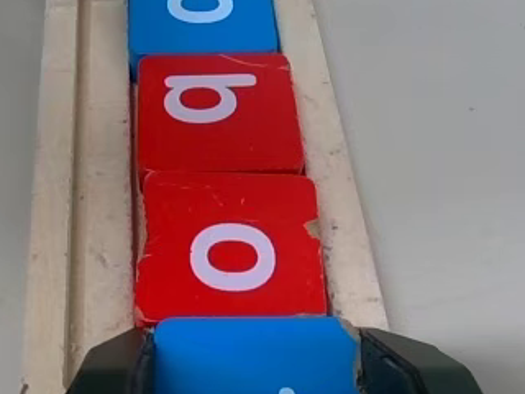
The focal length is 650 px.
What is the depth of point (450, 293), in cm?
11.6
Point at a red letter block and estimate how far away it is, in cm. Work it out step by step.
Position in the image: (232, 248)
Edge pixels: (145, 248), (319, 248)
Size in the image = 319 − 145 = 174 px
True size ≈ 2.9 cm
Distance from the camera = focal length × true size / size in the image = 650 × 2.9 / 174 = 10.8 cm
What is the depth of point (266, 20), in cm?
13.8
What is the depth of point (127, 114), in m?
0.13
